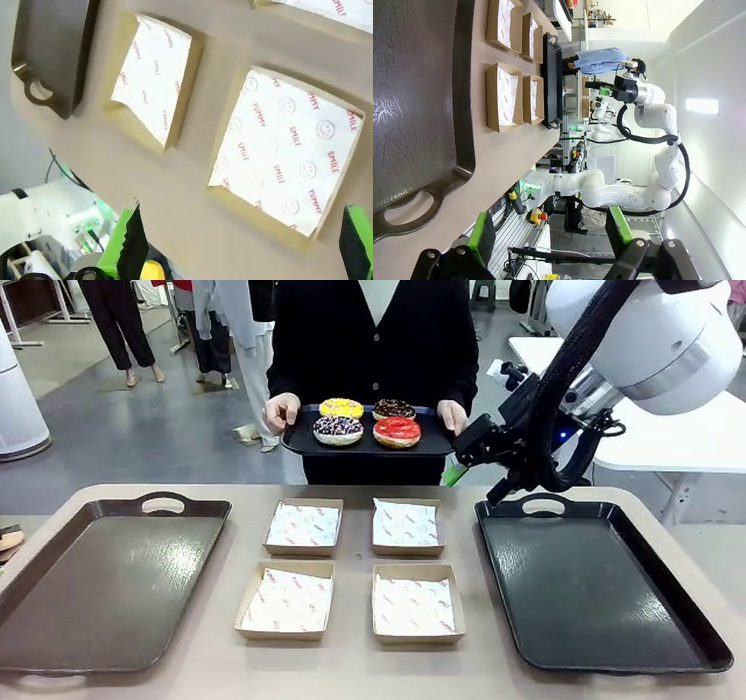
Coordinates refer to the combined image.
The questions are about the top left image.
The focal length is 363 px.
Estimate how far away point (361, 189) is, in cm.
31.2
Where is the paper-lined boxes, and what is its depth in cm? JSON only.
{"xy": [289, 153], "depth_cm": 34.9}
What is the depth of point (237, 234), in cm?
39.8
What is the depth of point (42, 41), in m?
0.616
